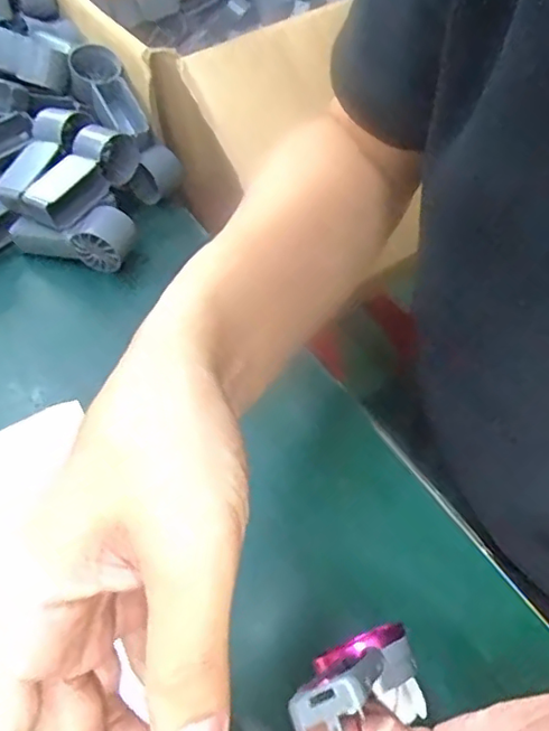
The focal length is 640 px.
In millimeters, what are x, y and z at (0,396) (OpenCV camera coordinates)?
(-172, 19, 428)

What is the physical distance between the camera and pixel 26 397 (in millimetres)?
432

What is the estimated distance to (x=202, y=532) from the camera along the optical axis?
0.610 feet

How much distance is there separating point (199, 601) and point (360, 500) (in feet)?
0.679

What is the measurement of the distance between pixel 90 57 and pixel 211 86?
13.7 cm

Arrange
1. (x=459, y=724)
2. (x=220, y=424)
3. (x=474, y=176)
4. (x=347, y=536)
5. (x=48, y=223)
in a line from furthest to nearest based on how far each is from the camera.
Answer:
(x=48, y=223) → (x=347, y=536) → (x=474, y=176) → (x=459, y=724) → (x=220, y=424)

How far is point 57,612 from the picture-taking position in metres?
0.185

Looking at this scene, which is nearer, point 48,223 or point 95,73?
point 48,223

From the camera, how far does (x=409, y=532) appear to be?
363 millimetres

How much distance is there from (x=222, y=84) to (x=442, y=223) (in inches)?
9.42

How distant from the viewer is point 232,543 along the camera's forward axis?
0.615ft

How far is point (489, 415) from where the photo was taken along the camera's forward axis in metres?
0.331

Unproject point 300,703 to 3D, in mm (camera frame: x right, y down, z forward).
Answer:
(8, 101, 197)

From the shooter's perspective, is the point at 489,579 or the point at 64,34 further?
the point at 64,34

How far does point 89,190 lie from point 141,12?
0.507 m

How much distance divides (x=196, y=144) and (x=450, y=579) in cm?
40.9

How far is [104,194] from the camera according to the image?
50.1 centimetres

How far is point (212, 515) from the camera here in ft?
0.617

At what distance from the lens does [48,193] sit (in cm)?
48.7

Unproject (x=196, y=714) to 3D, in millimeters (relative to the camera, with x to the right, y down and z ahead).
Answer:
(-20, 93, 178)

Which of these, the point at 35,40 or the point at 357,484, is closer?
the point at 357,484

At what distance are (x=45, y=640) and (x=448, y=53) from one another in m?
0.258

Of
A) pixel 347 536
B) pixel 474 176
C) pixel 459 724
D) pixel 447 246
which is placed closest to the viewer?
pixel 459 724
